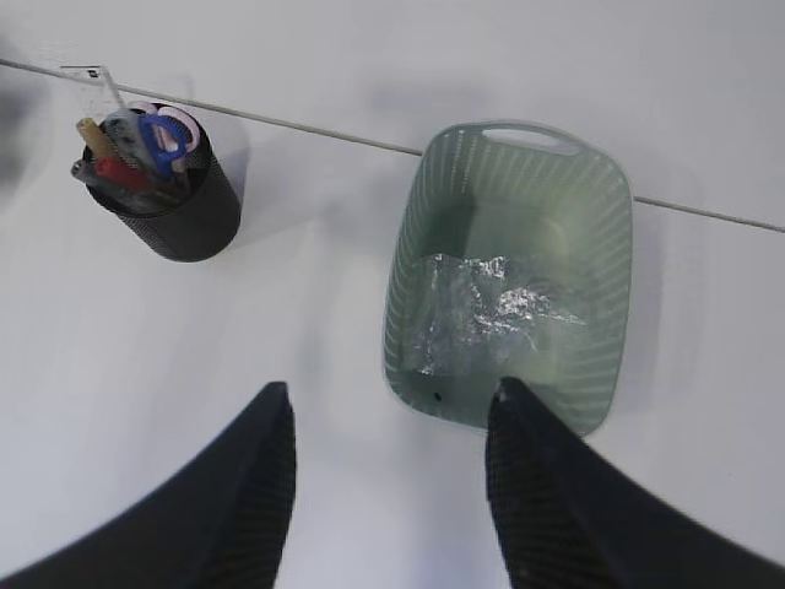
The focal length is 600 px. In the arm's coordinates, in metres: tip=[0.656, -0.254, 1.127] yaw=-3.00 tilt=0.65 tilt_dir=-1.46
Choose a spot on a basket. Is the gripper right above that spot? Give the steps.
Basket: at (508, 276)
Going straight down, the gripper lands at: (369, 403)
Offset right in the picture ≈ 0.102 m
Offset up in the picture ≈ 0.091 m
Picture right, in the arm's axes = (cos(yaw), sin(yaw)) = (cos(-3.00), sin(-3.00)) = (-0.990, -0.141)
Picture up, in the arm's axes = (-sin(yaw), cos(yaw)) = (0.141, -0.990)
Move = offset right * picture right + offset up * picture up = 0.102 * (-0.990, -0.141) + 0.091 * (0.141, -0.990) = (-0.088, -0.104) m
New position = tip + move = (0.656, -0.254) + (-0.088, -0.104) = (0.568, -0.358) m
Distance to move = sqrt((-0.088)^2 + (-0.104)^2) = 0.136 m
Lined up (within 0.02 m)? 0.136 >= 0.02, so no
